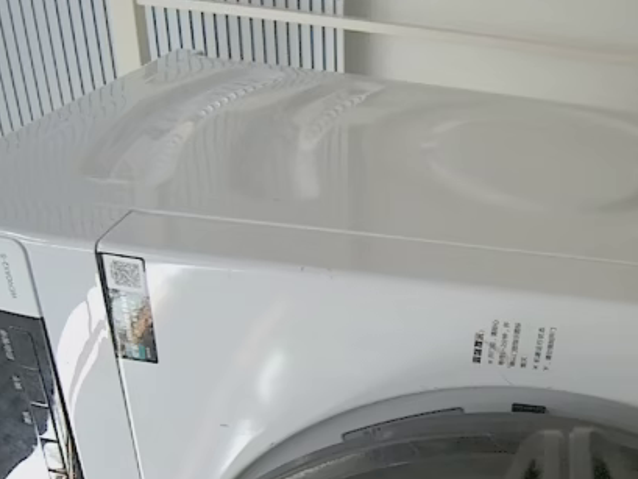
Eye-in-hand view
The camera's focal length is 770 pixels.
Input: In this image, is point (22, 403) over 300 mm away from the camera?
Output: Yes
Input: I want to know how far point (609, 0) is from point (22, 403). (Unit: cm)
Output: Roughly 115.5 cm
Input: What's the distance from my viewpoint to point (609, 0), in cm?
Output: Roughly 132.5 cm
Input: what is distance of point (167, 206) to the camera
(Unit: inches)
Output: Roughly 21.0 in
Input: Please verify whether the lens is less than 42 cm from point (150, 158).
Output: No
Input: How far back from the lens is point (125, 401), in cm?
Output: Roughly 52.7 cm
